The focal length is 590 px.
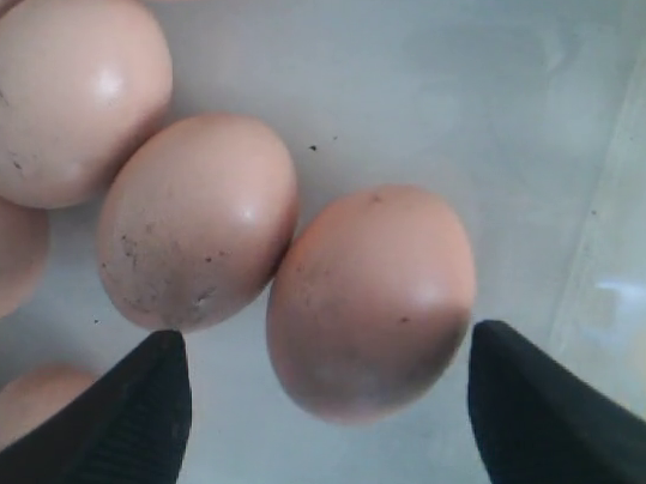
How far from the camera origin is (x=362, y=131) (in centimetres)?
15.8

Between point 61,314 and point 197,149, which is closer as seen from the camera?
point 197,149

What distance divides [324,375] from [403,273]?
0.03 m

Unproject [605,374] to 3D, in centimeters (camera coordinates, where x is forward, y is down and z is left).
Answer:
(16.3, 3.5, -7.6)

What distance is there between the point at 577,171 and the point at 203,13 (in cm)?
10.7

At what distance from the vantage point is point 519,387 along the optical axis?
9.5 centimetres

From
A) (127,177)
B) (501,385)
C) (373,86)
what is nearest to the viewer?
(501,385)

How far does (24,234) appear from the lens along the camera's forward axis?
151 mm

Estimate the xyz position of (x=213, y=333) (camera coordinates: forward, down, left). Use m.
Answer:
(0.188, 0.029, 0.034)

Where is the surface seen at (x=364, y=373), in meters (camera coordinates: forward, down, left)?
(0.119, 0.026, -0.008)

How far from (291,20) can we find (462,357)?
0.340ft

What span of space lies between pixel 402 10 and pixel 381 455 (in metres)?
0.13

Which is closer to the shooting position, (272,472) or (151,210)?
(151,210)

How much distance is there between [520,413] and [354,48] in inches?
3.88

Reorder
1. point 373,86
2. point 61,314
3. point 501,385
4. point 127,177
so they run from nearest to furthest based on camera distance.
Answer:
point 501,385 → point 127,177 → point 373,86 → point 61,314

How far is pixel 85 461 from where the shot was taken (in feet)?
0.25

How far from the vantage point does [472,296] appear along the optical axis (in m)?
0.13

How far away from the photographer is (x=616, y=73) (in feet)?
0.46

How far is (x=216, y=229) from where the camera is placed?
0.12 meters

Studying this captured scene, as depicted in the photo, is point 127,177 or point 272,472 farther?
point 272,472

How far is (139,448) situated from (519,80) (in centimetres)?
11.7

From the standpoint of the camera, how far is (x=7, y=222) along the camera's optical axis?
0.14 metres

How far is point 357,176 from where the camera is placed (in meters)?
0.16
